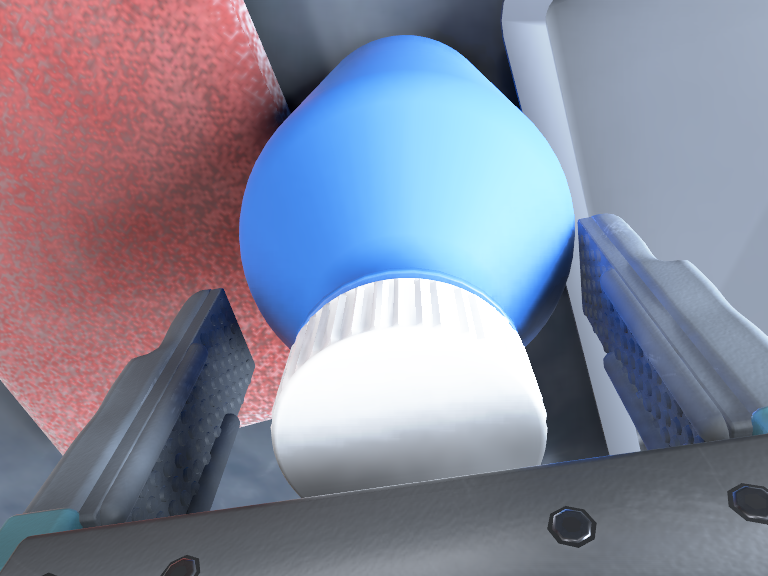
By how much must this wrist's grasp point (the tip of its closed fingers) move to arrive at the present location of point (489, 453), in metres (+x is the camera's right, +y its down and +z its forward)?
(0.011, 0.022, -0.070)

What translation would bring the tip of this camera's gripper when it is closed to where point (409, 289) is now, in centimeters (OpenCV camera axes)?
(-0.1, -0.3, -6.8)

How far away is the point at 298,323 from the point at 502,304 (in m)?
0.04

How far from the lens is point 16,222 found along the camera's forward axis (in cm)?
26.4

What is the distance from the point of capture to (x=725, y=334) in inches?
3.56

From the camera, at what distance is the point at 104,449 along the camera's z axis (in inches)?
3.94

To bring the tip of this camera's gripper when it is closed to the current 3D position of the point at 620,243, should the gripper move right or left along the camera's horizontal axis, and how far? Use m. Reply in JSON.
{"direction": "right", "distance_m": 0.047}

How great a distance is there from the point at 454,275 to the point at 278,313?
0.05m

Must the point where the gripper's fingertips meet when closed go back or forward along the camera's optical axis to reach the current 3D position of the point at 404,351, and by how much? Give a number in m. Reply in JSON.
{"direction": "back", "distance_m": 0.078}

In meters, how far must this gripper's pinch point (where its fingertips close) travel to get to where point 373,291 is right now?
0.07

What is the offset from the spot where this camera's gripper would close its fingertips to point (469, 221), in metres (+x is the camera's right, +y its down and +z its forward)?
(0.011, -0.016, -0.044)

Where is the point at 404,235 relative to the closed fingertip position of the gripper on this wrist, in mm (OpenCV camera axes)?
(-2, -13, -49)

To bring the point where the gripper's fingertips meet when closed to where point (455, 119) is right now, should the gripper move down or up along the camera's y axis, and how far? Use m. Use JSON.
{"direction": "up", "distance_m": 0.039}

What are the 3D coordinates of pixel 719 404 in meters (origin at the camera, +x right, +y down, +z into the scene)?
(0.048, 0.017, 0.079)

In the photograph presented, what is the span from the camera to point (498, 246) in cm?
11.1

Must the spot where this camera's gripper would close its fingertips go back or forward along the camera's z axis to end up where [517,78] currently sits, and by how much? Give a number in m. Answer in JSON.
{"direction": "forward", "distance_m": 0.084}

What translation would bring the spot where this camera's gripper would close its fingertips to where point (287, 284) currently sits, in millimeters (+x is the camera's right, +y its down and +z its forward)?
(-26, -4, -34)

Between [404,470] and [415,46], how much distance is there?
0.16 m

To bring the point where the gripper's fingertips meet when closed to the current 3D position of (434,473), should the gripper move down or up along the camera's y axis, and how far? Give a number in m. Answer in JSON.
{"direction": "down", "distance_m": 0.026}

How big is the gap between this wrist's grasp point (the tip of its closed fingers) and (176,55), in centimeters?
15.3
